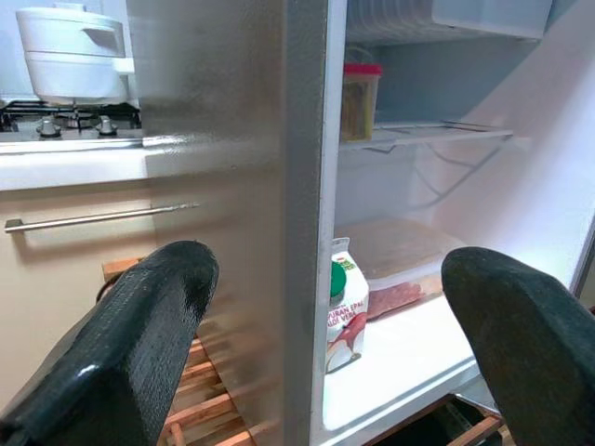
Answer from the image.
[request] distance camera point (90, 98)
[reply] about 77.6 cm
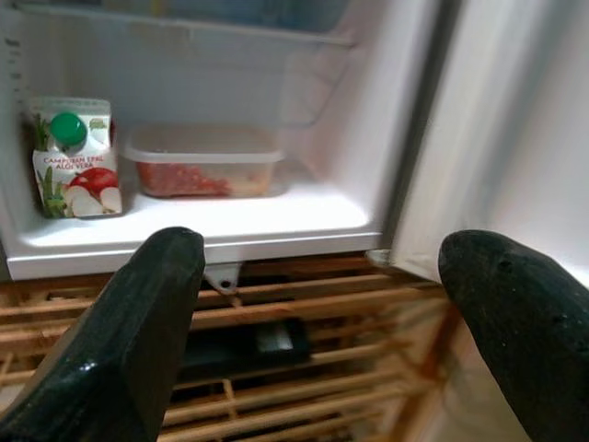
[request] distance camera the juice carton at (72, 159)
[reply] about 32.8 cm
